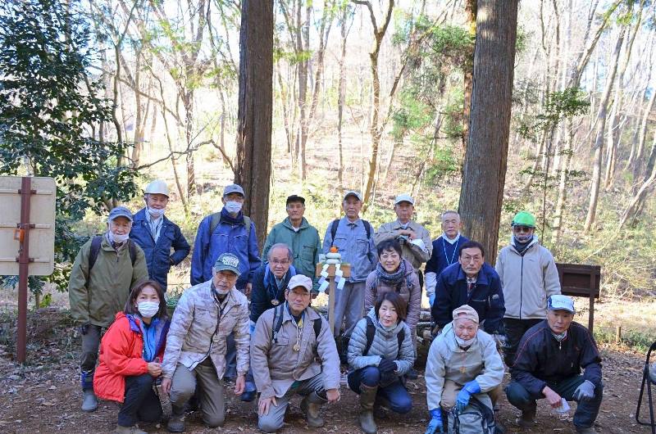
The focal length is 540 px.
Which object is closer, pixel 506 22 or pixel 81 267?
pixel 81 267

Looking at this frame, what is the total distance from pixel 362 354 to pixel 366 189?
48.9 feet

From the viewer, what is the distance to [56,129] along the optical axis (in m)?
7.37

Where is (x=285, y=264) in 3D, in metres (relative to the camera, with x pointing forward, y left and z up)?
(4.95, 0.39, -0.44)

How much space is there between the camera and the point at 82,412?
4773 millimetres

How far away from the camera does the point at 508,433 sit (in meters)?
4.70

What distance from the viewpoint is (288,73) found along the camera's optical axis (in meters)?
28.4

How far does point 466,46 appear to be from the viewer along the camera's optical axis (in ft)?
40.7

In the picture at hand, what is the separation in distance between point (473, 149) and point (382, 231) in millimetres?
1967

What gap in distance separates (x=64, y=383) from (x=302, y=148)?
764 inches

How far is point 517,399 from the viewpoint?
15.3ft

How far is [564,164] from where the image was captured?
24875 millimetres

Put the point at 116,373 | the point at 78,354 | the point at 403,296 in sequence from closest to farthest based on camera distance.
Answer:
the point at 116,373
the point at 403,296
the point at 78,354

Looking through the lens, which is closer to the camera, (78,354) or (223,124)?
(78,354)

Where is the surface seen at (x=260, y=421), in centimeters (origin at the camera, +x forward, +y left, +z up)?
(448, 56, -169)

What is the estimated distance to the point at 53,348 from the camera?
6.85m

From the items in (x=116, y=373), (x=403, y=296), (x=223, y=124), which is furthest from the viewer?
(x=223, y=124)

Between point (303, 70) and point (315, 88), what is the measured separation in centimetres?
106

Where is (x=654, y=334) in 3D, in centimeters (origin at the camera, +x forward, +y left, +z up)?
(1120, -675, -243)

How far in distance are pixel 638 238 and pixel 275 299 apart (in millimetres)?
17422

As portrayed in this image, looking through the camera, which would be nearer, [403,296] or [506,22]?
[403,296]

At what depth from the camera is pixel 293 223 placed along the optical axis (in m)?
5.84

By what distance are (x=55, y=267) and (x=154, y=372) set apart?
171 inches
